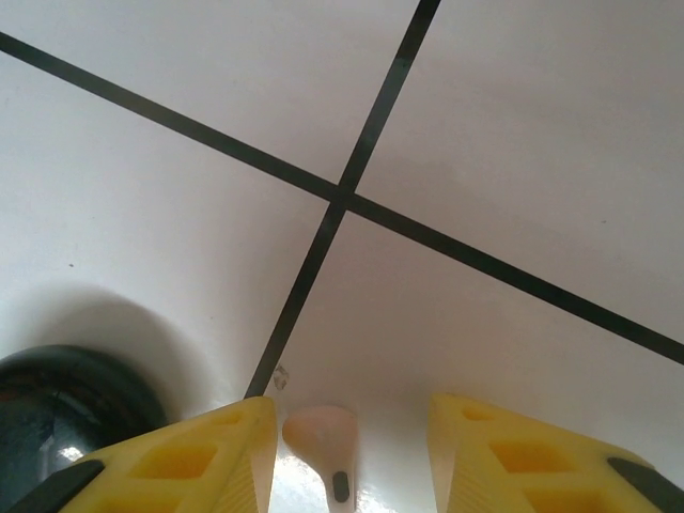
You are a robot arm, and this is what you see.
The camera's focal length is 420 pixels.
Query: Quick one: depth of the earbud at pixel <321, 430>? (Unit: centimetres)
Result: 9.6
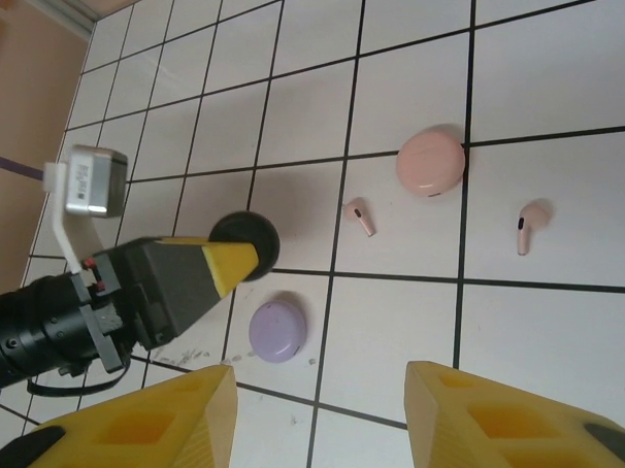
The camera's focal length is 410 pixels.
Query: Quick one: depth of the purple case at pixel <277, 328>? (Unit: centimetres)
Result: 32.0
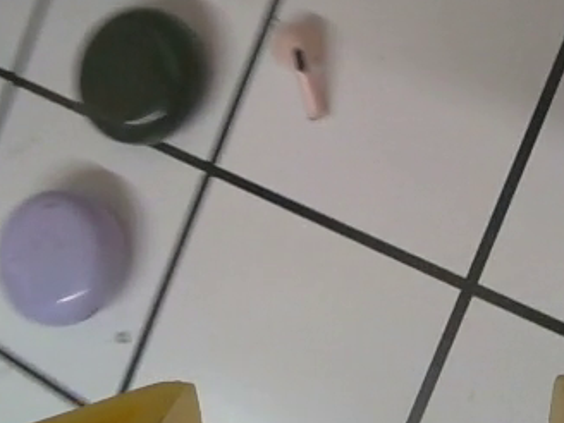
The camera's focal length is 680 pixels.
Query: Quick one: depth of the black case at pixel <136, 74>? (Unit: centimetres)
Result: 24.1
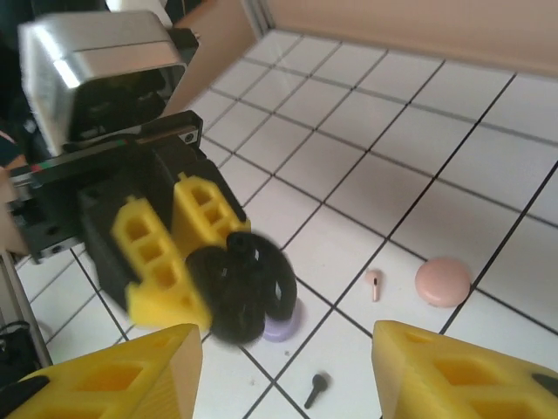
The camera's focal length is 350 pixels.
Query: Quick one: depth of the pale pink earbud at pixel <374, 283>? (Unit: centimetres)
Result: 36.7
